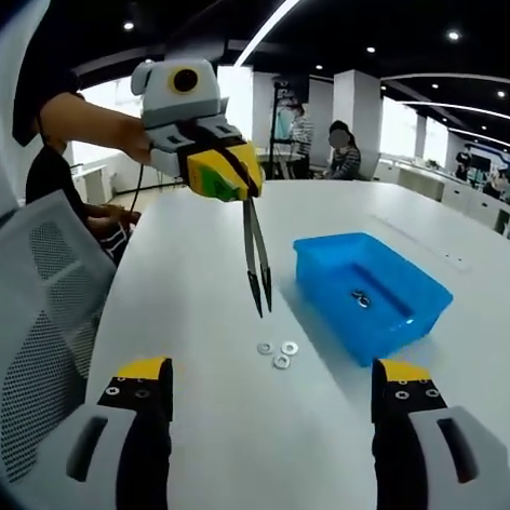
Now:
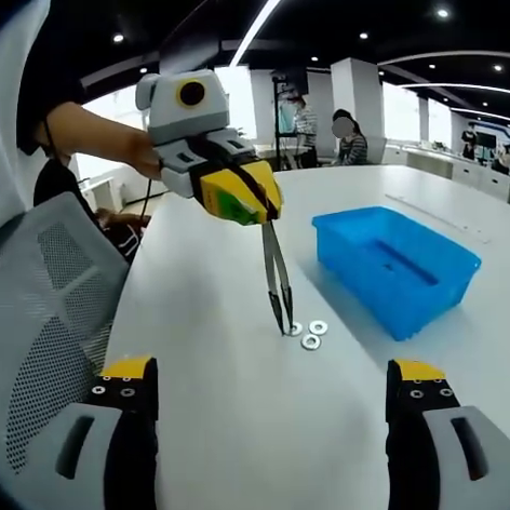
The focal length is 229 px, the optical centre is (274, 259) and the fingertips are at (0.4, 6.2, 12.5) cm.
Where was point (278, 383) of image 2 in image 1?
[249, 395]
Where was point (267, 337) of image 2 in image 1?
[242, 352]
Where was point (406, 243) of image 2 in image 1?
[383, 271]
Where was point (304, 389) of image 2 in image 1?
[272, 404]
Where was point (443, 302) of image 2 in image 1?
[411, 333]
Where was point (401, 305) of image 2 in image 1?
[369, 333]
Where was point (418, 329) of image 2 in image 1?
[384, 357]
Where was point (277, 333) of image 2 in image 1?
[251, 348]
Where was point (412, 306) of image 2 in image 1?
[379, 335]
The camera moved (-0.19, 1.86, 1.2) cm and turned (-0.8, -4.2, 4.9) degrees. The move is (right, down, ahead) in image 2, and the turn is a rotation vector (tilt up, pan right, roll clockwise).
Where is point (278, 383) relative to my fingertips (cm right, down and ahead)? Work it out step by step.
In image 1: (249, 395)
Lens distortion: too large to triangulate
Depth by eye ≈ 14.4 cm
Right of the camera ≈ 0.3 cm
Down from the camera ≈ 8.6 cm
From the fingertips = (right, down, depth) - fingertips = (0.3, 8.6, 14.4) - (0.4, 6.2, 12.5) = (-0.1, 2.4, 1.9) cm
Between the fingers? no
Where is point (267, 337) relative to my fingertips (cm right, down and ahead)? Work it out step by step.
In image 1: (242, 352)
Lens distortion: too large to triangulate
Depth by eye ≈ 18.2 cm
Right of the camera ≈ -0.6 cm
Down from the camera ≈ 6.5 cm
From the fingertips = (right, down, depth) - fingertips = (-0.6, 6.5, 18.2) - (0.4, 6.2, 12.5) = (-1.0, 0.3, 5.7) cm
Between the fingers? no
